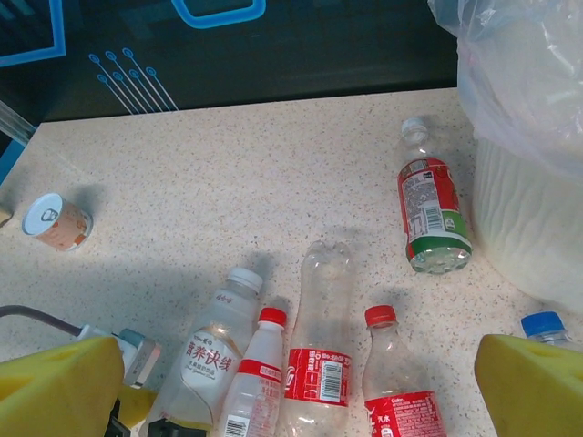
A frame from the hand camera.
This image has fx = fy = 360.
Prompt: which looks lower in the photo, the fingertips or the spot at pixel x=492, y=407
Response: the spot at pixel x=492, y=407

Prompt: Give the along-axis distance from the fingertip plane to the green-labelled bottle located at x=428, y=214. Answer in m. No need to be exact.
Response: 0.26

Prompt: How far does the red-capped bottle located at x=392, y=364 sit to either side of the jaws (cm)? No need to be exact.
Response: right 9

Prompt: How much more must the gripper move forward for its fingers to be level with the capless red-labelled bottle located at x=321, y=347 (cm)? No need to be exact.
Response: 18

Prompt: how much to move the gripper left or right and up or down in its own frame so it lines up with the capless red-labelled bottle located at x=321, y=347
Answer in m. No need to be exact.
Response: right 0.02; down 0.18

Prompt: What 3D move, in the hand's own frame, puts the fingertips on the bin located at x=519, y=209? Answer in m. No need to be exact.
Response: right 0.16; down 0.03; forward 0.16

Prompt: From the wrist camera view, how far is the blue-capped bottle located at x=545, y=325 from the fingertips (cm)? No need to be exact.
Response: 31

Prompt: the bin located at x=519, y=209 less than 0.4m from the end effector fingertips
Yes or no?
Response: yes

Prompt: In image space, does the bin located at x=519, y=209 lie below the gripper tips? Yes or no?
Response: no

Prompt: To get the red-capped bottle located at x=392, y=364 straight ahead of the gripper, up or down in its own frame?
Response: down

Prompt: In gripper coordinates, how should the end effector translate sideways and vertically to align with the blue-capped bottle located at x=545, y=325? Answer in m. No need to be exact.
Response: right 0.22; down 0.14

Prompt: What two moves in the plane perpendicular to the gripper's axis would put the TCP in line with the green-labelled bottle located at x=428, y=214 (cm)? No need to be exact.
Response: right 14; down 8

